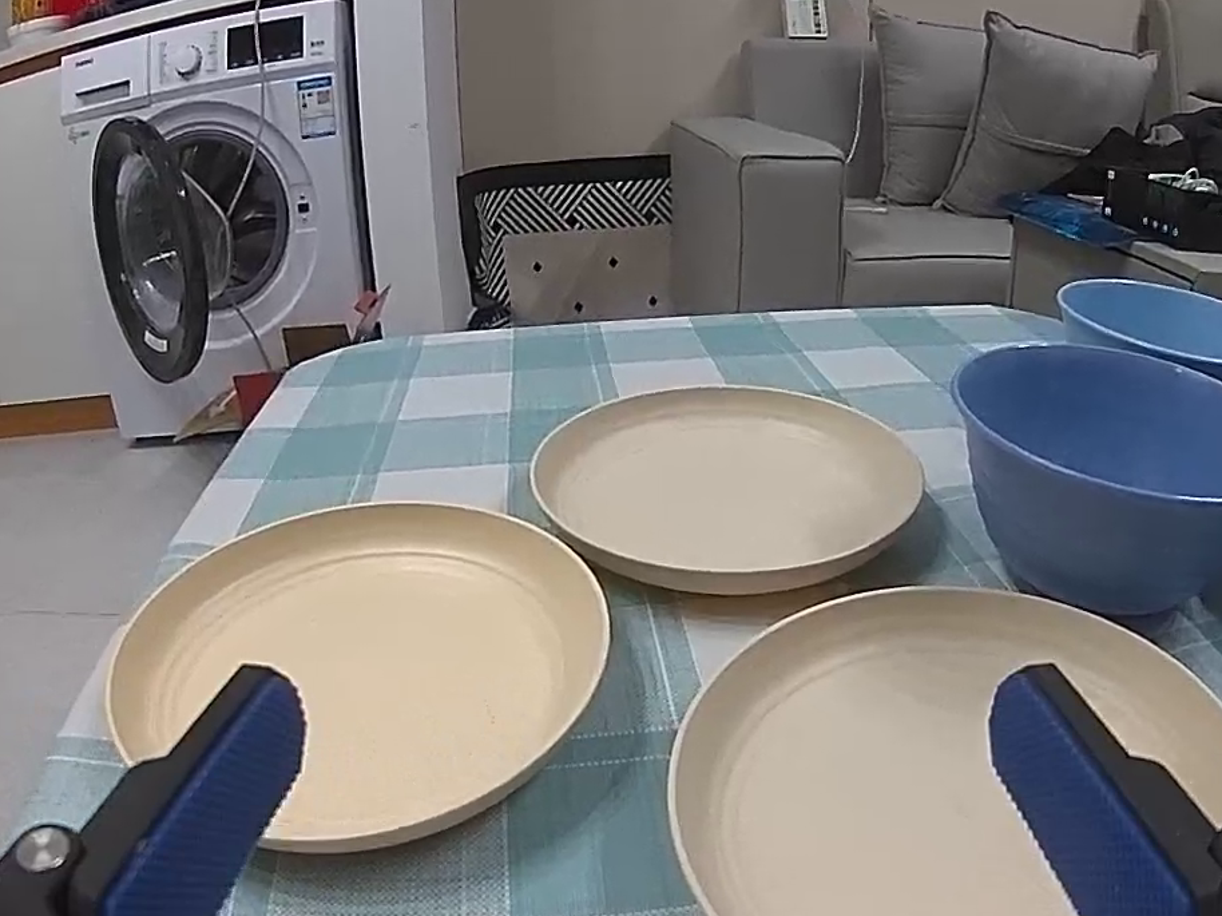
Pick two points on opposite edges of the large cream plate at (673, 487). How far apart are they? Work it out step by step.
True size ~ 19.5 cm
Edge pixels: (532, 490), (921, 490)
Apparent size = 921 - 532 = 389 px
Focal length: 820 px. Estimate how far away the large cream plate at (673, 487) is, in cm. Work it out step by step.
Distance from the camera = focal length * true size / apparent size = 820 * 19.5 / 389 = 41.1 cm
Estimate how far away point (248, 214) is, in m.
1.388
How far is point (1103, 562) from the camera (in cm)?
28.0
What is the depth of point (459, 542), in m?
0.370
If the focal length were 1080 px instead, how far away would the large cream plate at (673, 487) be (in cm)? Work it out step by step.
Distance from the camera = focal length * true size / apparent size = 1080 * 19.5 / 389 = 54.1 cm
